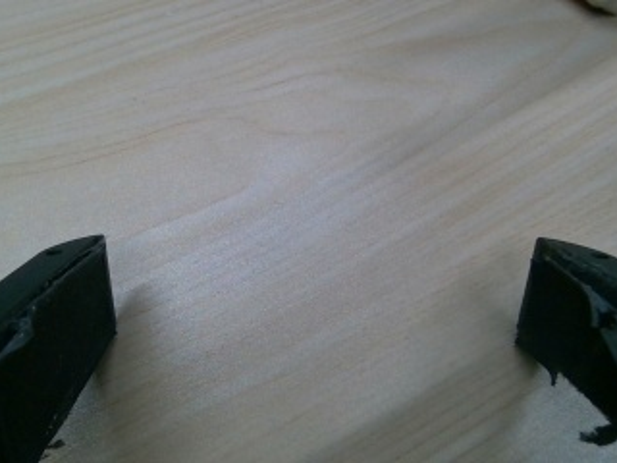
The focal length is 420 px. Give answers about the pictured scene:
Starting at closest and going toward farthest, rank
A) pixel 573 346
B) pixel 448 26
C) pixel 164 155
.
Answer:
pixel 573 346, pixel 164 155, pixel 448 26

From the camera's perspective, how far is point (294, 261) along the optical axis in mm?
111

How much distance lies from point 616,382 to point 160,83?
5.39 inches

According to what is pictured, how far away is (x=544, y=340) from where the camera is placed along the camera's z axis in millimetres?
84

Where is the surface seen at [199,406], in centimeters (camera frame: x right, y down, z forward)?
(-2.5, 4.0, 9.5)

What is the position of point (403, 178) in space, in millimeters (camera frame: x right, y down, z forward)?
(28, -16, 125)

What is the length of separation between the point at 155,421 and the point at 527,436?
0.278 feet

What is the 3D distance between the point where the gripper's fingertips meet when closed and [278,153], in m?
0.035

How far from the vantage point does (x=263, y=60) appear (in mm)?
141

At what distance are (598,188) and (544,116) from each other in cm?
2.8

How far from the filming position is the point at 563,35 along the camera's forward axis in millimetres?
153

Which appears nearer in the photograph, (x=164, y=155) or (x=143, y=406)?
(x=143, y=406)

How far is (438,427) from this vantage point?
9.7cm

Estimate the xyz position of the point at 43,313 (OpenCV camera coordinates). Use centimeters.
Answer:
(-4.2, 1.3, 6.3)

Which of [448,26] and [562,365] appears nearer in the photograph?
[562,365]

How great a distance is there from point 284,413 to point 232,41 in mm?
120

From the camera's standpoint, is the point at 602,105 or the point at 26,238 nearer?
the point at 26,238

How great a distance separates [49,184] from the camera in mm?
116

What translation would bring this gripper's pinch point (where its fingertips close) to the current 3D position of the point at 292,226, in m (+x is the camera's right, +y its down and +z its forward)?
(-0.006, -0.009, 0.002)

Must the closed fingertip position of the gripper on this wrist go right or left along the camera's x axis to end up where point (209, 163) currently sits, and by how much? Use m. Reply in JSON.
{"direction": "left", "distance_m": 0.031}

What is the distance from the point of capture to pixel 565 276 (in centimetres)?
7.7

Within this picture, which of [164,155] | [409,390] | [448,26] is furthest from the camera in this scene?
[448,26]

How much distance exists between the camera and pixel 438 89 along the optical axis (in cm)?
14.0

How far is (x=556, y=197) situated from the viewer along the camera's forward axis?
0.411 feet

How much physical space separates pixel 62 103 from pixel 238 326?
93mm

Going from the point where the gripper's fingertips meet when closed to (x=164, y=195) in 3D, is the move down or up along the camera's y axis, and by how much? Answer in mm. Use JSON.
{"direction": "up", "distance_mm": 18}

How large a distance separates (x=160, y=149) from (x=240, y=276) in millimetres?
48
